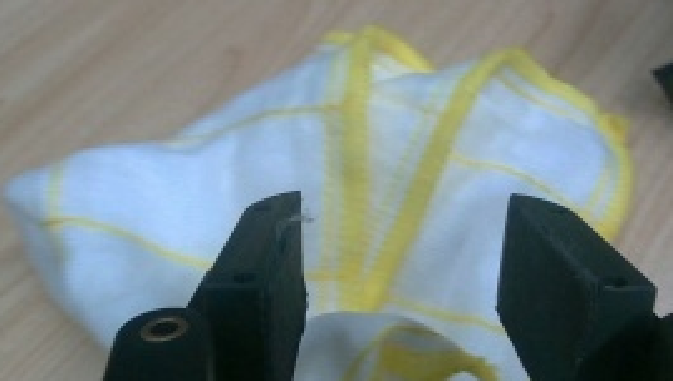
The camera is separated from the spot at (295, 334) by 9.3 centimetres.
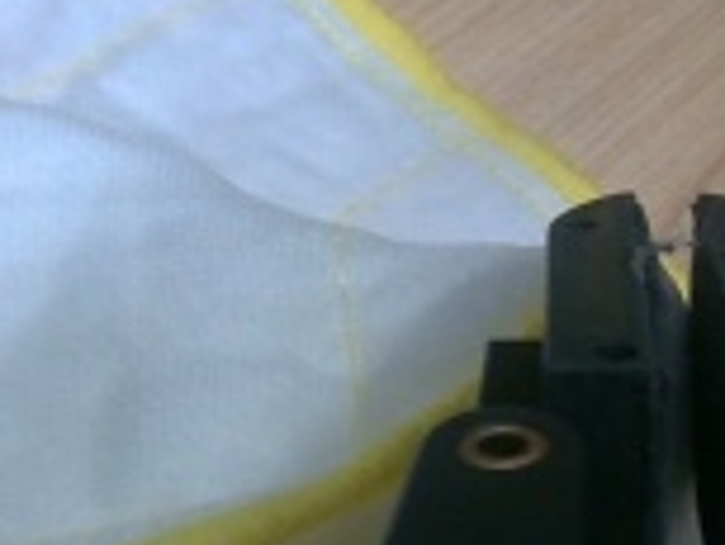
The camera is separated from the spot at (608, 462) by 7.5 centimetres.
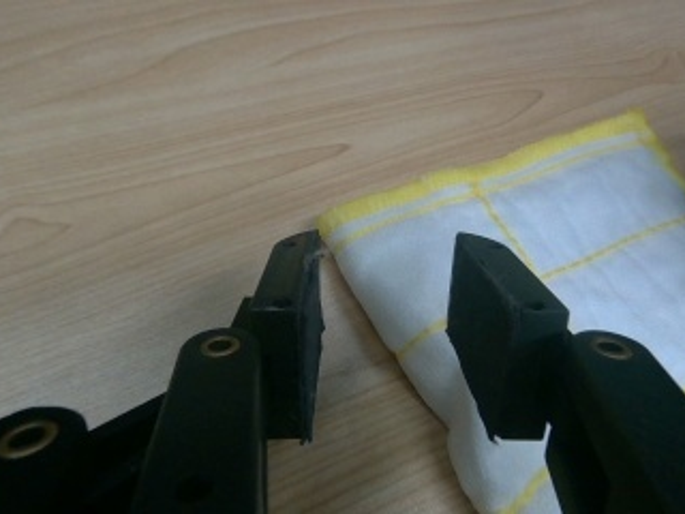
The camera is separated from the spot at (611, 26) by 24.1 centimetres.
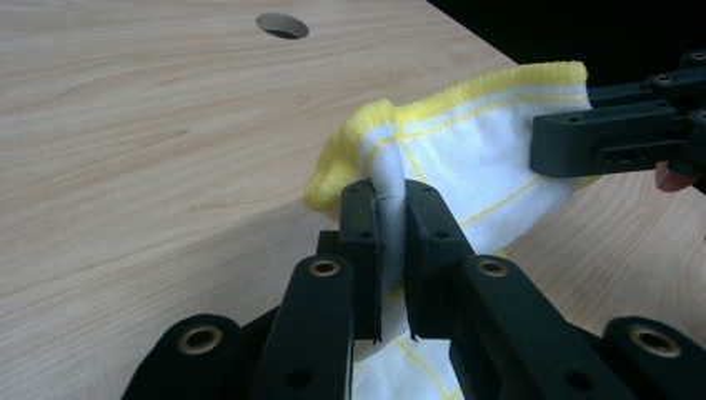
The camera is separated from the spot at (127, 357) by 13.9 centimetres.
